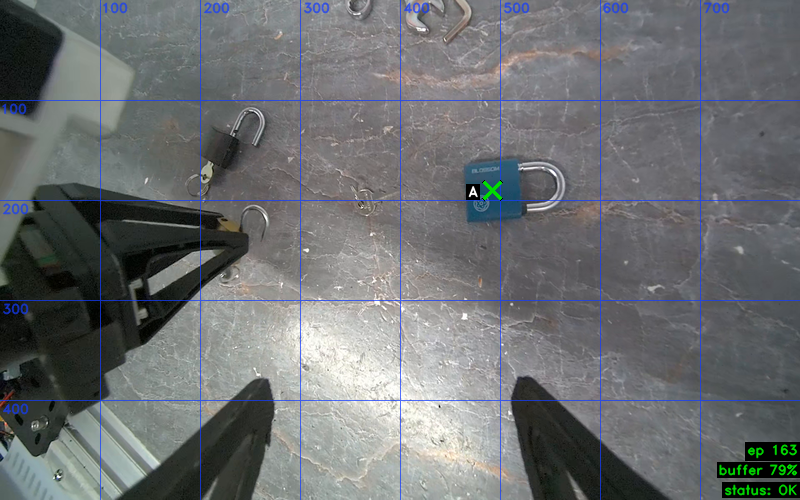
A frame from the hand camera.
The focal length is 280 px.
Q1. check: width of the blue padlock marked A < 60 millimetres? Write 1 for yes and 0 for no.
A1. 1

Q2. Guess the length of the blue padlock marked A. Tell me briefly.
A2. Roughly 63 millimetres.

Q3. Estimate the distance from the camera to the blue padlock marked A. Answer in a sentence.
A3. It's 184 millimetres away.

